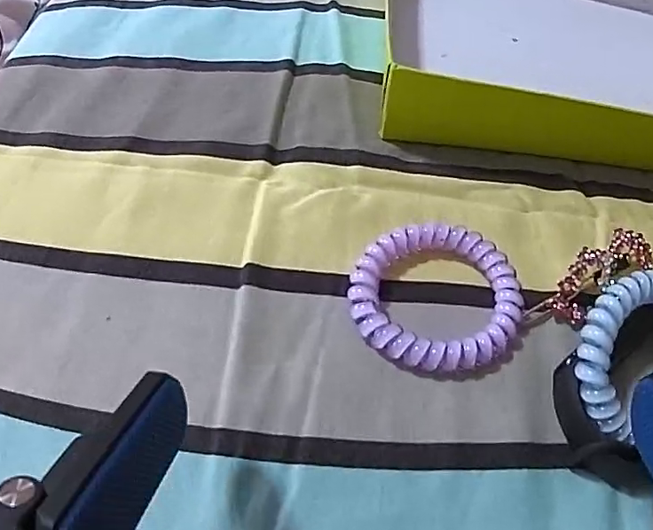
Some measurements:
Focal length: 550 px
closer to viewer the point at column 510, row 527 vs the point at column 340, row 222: point at column 510, row 527
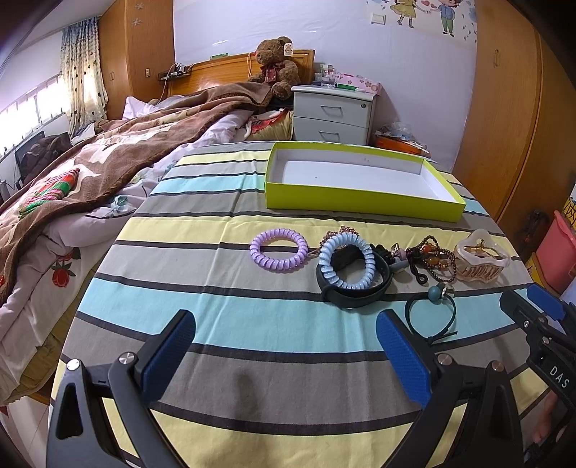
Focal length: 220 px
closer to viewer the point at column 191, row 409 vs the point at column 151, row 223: point at column 191, row 409
